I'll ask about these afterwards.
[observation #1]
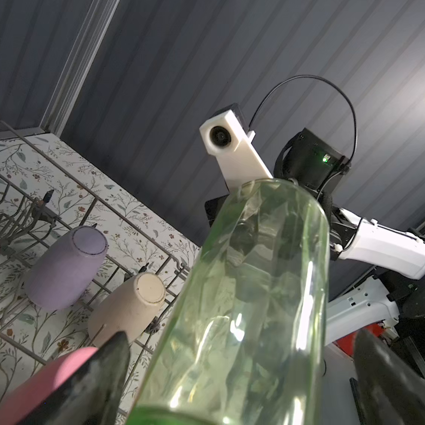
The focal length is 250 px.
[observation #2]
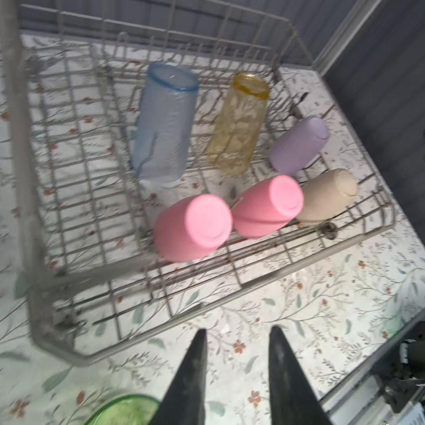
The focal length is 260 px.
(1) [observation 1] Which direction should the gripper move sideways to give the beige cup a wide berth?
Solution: right
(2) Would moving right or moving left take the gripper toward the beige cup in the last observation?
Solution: right
